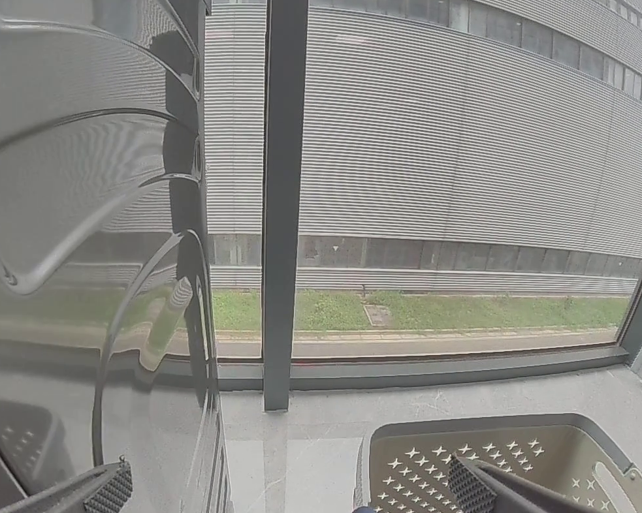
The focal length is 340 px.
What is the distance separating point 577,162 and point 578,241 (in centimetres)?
26.6

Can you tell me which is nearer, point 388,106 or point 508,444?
point 508,444

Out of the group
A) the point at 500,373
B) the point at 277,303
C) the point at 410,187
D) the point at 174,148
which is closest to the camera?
the point at 174,148

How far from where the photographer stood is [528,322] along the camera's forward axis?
1.089 metres

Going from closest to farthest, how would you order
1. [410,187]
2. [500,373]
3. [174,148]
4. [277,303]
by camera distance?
[174,148]
[277,303]
[410,187]
[500,373]

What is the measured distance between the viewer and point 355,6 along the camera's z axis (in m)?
0.697

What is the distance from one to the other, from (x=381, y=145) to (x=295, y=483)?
2.640 ft

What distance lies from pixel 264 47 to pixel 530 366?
1232mm

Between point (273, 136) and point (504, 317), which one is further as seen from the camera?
point (504, 317)

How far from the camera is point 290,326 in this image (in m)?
0.762

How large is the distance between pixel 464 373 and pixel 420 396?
0.581ft

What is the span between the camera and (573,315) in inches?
44.16

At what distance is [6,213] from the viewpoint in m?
0.075

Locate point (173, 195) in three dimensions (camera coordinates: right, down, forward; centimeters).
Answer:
(-11.7, -5.1, 25.8)

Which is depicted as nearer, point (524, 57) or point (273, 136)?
point (273, 136)

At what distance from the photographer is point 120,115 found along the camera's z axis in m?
0.154

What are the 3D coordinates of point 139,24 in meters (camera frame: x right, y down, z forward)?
(-0.101, -0.139, 0.162)

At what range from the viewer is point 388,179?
850mm

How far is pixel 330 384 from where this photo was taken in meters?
0.937

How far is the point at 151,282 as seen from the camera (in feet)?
0.680

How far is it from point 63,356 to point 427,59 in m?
0.910

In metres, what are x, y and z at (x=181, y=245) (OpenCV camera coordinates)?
(-0.124, -0.011, 0.287)

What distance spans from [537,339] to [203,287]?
1229 millimetres
